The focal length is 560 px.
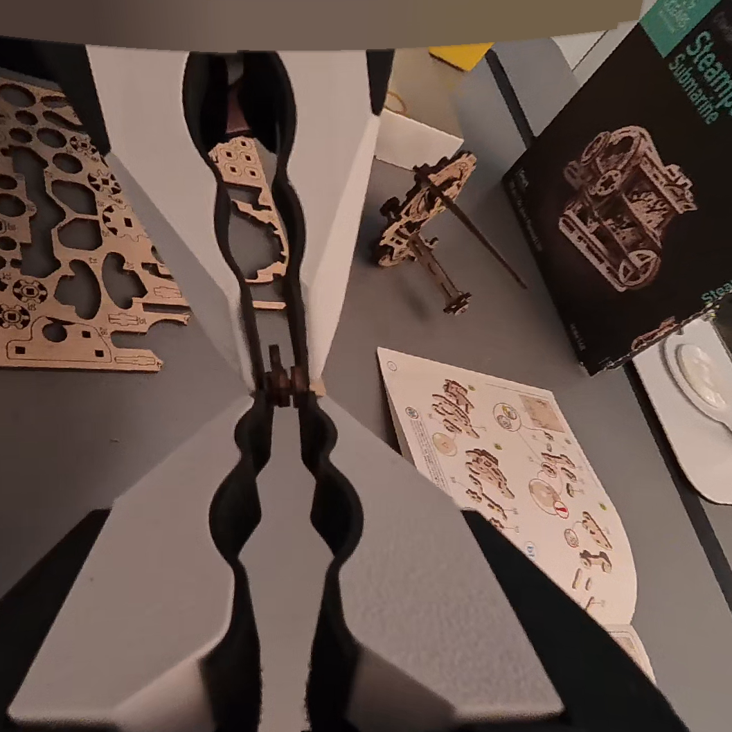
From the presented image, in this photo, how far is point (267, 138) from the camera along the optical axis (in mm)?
193

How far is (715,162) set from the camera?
382 millimetres

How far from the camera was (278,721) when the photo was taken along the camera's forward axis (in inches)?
7.12

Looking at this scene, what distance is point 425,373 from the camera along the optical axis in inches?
13.08

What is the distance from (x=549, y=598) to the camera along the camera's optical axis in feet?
0.257

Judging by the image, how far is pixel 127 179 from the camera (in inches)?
5.11

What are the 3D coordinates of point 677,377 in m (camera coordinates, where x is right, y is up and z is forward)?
(0.245, -0.016, 0.495)

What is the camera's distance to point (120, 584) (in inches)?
2.85

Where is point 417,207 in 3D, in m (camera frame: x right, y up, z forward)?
(0.024, 0.088, 0.350)

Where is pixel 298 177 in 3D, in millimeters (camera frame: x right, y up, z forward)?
(-18, 42, 136)

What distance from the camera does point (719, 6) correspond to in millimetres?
398

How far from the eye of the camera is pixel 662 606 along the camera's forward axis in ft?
1.106
